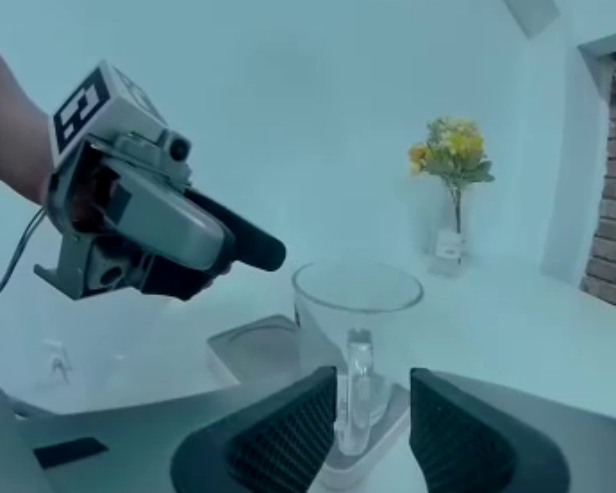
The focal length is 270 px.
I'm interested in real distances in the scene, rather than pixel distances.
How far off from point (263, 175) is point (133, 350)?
455mm

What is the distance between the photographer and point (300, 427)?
8.7 cm

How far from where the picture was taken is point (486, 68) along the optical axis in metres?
0.550

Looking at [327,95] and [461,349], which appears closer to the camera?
[461,349]

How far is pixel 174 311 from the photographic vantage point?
35.5 centimetres

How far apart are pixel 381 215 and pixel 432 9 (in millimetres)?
582

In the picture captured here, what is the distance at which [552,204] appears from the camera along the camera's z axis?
50.6 cm

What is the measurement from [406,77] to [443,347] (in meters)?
0.619

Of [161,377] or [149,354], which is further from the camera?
[149,354]

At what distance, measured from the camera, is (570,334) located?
273 millimetres

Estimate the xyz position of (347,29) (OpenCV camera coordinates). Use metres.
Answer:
(0.071, -0.519, 0.529)

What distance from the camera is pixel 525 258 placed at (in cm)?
59.6

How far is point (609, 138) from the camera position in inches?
16.70

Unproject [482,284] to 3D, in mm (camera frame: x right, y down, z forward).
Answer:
(346, 83, 463)

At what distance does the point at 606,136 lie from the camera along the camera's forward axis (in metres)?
0.432

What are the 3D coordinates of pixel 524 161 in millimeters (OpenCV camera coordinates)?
(609, -244, 589)

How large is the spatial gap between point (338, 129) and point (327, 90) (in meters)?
0.097

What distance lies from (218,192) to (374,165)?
0.376m

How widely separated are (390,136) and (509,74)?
445 millimetres

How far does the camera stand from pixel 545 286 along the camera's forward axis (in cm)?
45.1

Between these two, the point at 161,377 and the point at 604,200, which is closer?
the point at 161,377
